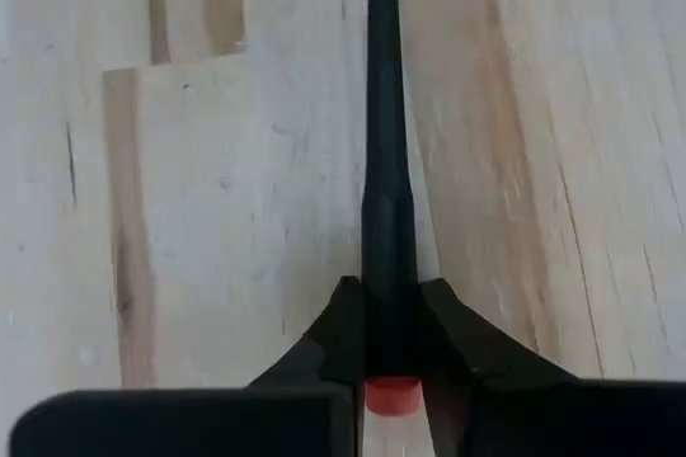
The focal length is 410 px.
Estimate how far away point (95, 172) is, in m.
0.115
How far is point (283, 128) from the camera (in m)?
0.116
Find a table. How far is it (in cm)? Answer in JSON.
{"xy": [228, 191], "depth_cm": 11.5}
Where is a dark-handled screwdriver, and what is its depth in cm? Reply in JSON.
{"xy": [385, 191], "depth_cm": 10.6}
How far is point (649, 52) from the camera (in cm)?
11.4
